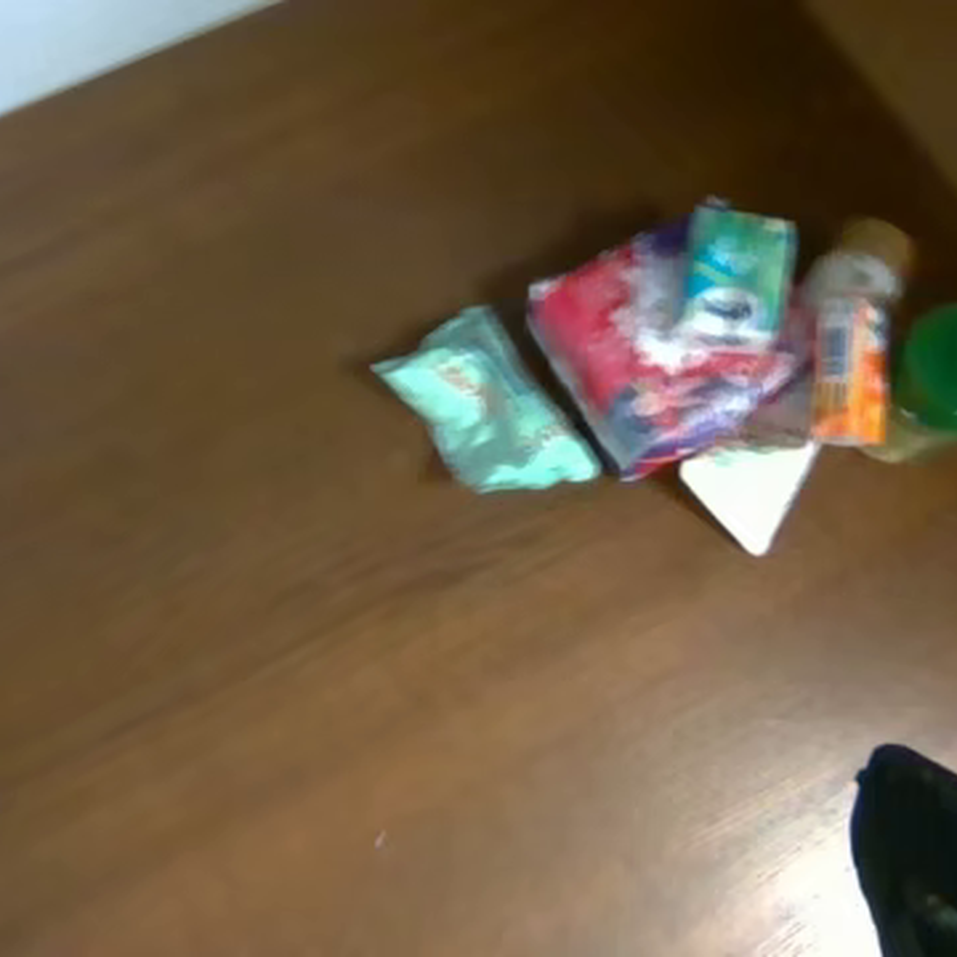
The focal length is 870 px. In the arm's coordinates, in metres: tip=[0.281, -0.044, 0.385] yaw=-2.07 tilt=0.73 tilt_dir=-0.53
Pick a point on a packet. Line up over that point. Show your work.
Packet: pixel (509, 442)
Spot straight below the gripper: (393, 752)
Error right in the image ≈ 0.063 m
Error up in the image ≈ 0.168 m
Image right, in the arm's axes = (cos(yaw), sin(yaw)) = (cos(-2.07), sin(-2.07)) = (-0.479, -0.878)
Image up, in the arm's axes = (-sin(yaw), cos(yaw)) = (0.878, -0.479)
Move = error right * image right + error up * image up = 0.063 * (-0.479, -0.878) + 0.168 * (0.878, -0.479) = (0.117, -0.136) m
Goal = tip + move = (0.281, -0.044) + (0.117, -0.136) = (0.398, -0.180) m
Distance to move = sqrt(0.117^2 + (-0.136)^2) = 0.179 m
Lined up to begin with (within 0.02 m)? 0.179 >= 0.02, so no
